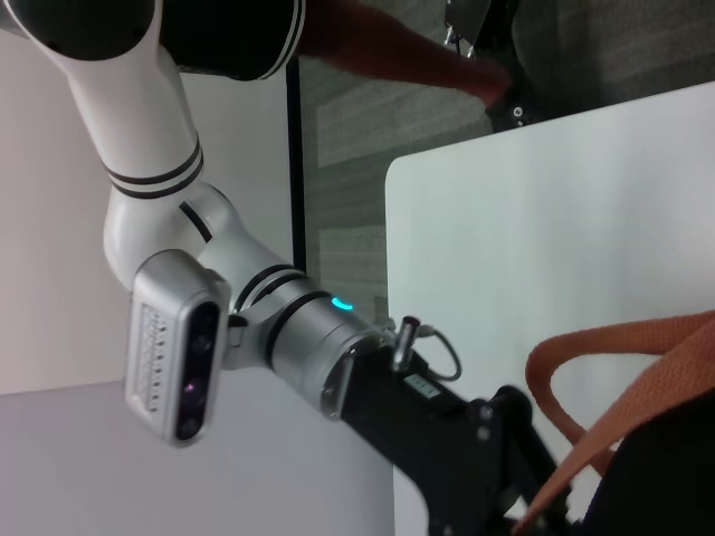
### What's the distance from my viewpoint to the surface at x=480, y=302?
0.56 m

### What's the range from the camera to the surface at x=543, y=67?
1.61 m

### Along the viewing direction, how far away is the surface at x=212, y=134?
2.78 m

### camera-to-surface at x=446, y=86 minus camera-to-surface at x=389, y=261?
0.79 m

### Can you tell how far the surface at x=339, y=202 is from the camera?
2.70 m

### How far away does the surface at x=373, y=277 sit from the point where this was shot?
2.48 m

